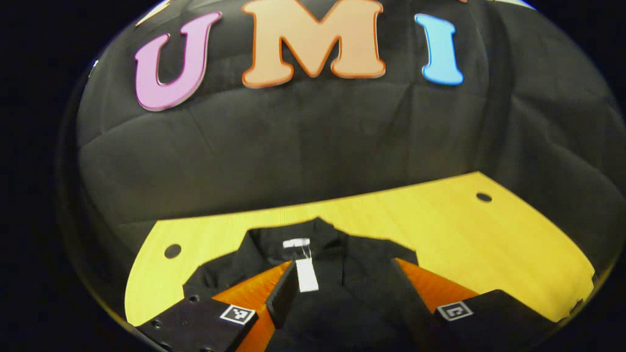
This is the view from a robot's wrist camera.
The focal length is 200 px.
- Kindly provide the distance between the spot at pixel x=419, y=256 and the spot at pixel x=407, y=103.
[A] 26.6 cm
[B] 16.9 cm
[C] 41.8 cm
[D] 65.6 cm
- [C] 41.8 cm
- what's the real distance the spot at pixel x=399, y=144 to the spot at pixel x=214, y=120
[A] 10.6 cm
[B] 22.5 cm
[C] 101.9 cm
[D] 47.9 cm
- [D] 47.9 cm
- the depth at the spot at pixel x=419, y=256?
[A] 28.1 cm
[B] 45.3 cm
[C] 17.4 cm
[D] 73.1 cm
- [A] 28.1 cm
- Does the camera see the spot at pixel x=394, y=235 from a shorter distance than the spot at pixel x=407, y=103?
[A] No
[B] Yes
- [B] Yes
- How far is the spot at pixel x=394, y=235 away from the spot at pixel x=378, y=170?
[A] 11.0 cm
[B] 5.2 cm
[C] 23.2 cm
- [C] 23.2 cm
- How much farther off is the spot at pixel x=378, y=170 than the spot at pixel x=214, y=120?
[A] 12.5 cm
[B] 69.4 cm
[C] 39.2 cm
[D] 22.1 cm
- [A] 12.5 cm
